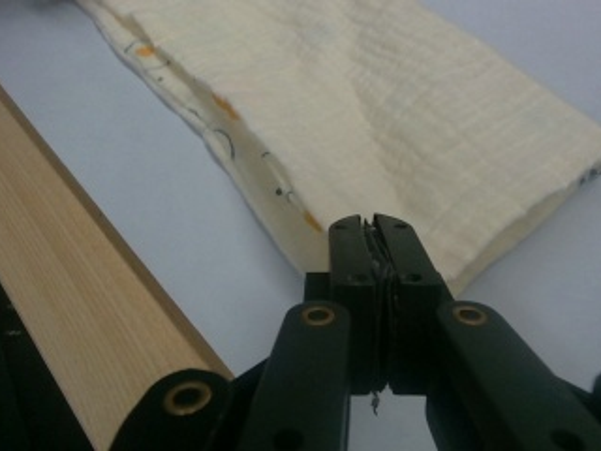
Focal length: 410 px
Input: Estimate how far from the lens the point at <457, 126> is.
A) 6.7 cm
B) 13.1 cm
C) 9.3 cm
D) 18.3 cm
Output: D
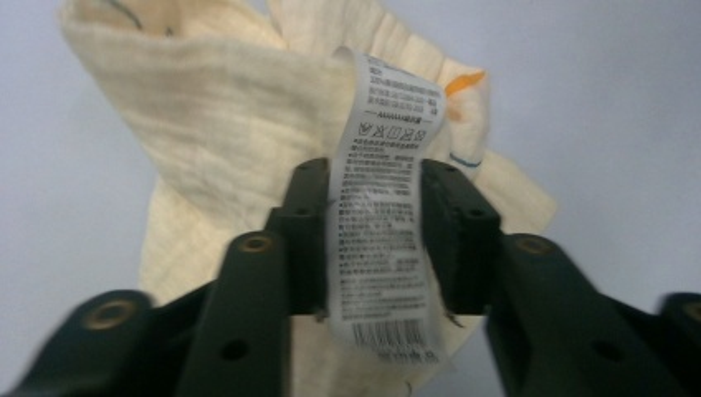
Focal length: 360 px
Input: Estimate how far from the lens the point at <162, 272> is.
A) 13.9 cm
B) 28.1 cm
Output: A
